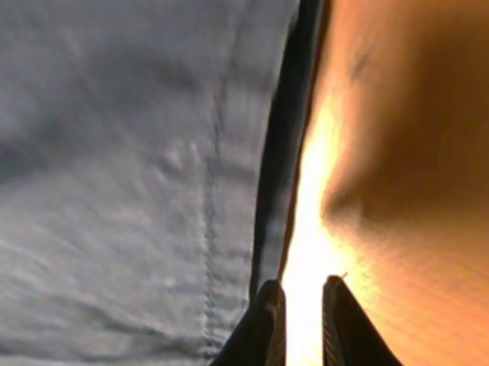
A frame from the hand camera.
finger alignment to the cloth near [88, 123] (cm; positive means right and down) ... [-5.9, -3.3]
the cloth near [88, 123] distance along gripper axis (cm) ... 3.6
